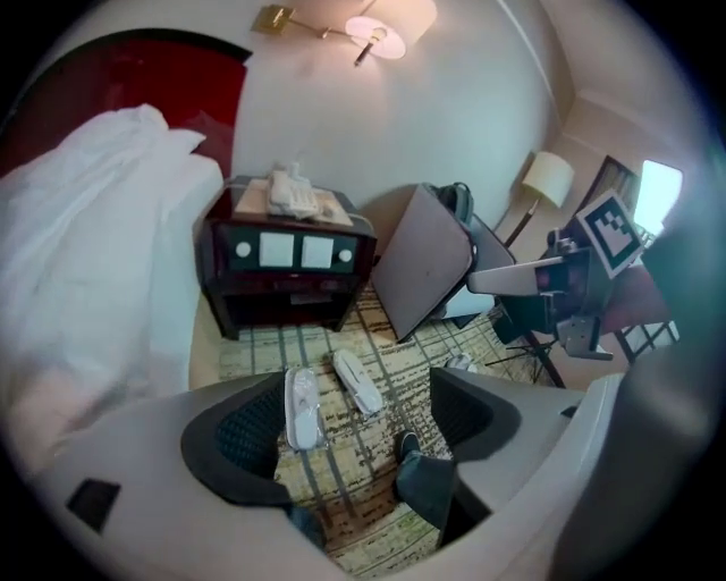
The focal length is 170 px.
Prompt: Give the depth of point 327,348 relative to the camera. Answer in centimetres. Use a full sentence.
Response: From the lens, point 327,348 is about 76.1 cm away.

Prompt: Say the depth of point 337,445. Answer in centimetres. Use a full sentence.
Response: Point 337,445 appears at a camera distance of 48.8 cm.

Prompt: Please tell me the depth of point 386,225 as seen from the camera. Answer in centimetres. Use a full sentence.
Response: Point 386,225 is at a depth of 111.9 cm.

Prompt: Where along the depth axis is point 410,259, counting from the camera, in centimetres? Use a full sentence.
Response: The depth of point 410,259 is 87.4 cm.

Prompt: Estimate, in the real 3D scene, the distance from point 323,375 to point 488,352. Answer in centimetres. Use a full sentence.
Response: A string stretched from point 323,375 to point 488,352 would measure 131.5 cm.

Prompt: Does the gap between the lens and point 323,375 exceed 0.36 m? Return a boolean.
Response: true

